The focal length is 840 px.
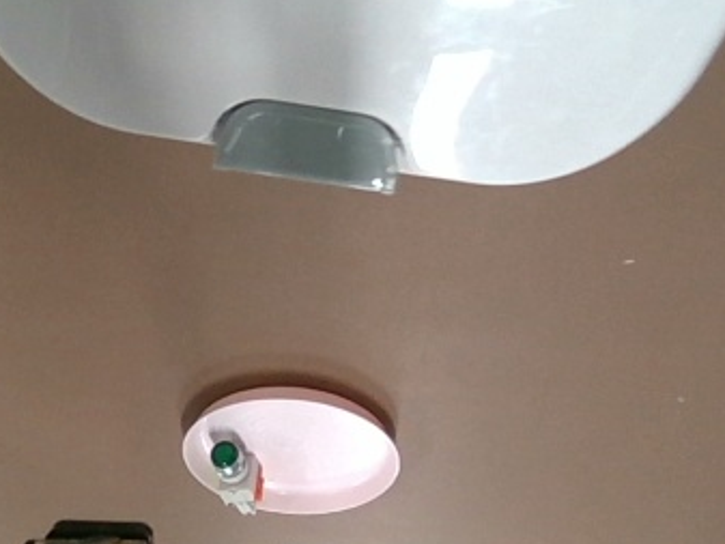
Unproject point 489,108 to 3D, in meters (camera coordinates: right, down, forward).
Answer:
(0.040, -0.053, 0.278)

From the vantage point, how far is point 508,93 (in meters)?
0.27

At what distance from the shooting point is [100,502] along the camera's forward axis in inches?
31.32

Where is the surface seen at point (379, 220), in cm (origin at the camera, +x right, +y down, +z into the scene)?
(1.0, -3.1, 52.0)

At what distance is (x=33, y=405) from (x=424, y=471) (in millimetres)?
343

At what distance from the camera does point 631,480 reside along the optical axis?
738 mm

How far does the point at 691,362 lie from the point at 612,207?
171 millimetres

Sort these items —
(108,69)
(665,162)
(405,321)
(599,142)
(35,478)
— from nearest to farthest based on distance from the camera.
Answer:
(108,69)
(599,142)
(665,162)
(405,321)
(35,478)

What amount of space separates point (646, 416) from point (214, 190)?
387 millimetres

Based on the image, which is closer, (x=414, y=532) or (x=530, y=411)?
(x=530, y=411)

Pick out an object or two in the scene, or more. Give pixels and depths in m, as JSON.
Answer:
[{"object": "switch", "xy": [226, 456], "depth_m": 0.697}]

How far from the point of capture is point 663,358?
61.2cm

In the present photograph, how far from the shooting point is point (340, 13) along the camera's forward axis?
9.97 inches

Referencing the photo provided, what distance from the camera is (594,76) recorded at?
0.27 m

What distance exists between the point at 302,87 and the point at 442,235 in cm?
26.8

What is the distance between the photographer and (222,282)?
0.56m

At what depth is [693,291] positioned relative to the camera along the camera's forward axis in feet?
1.85

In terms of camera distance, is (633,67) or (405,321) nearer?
(633,67)
